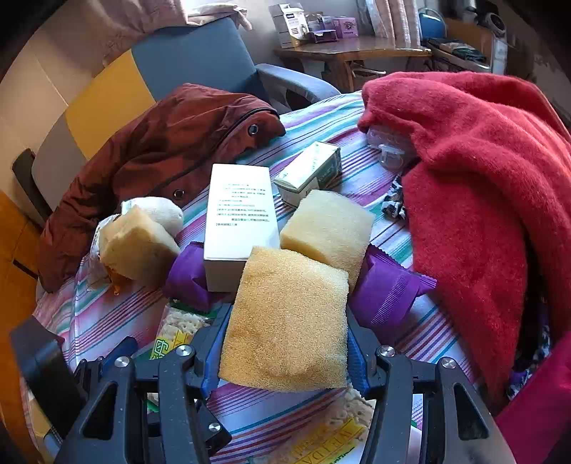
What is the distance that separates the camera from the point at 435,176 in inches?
5.68

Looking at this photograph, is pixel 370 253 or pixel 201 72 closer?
pixel 370 253

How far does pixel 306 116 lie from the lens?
30.0cm

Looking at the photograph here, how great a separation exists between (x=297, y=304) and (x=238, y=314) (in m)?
0.027

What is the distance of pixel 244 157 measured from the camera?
10.86 inches

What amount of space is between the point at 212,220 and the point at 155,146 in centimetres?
20.1

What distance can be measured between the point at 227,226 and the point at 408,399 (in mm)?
138

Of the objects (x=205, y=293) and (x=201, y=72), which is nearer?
(x=205, y=293)

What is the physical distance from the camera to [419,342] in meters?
0.125

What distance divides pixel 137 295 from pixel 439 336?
0.988ft

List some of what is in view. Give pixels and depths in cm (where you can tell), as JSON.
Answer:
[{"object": "striped cloth", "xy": [106, 314], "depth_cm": 21.1}, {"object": "yellow sponge", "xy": [285, 317], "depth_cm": 9.4}, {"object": "brown jacket", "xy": [160, 157], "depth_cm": 24.8}, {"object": "red blanket", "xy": [481, 178]}, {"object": "small green box", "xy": [308, 171], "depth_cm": 19.2}, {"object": "white box", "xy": [239, 221], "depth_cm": 14.8}]

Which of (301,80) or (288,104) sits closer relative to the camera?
(301,80)

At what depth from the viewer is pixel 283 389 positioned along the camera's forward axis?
0.083m

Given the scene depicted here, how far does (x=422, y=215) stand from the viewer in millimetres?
155

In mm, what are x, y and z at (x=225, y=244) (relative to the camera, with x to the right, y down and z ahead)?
(-38, -4, 139)

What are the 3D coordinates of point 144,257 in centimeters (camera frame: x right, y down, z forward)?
(-13.3, 0.7, 17.7)

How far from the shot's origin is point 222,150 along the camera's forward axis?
0.797 feet

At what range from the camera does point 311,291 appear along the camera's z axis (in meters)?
0.101
